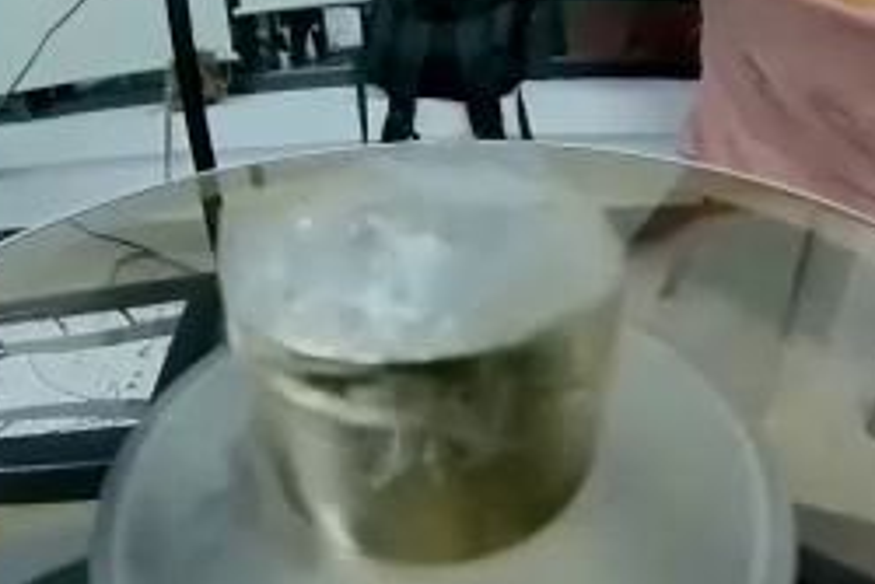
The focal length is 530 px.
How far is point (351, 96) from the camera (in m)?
1.438
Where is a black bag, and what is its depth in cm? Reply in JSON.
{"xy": [446, 29], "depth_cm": 113.5}
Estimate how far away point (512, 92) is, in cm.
123.1
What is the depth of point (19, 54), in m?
1.363
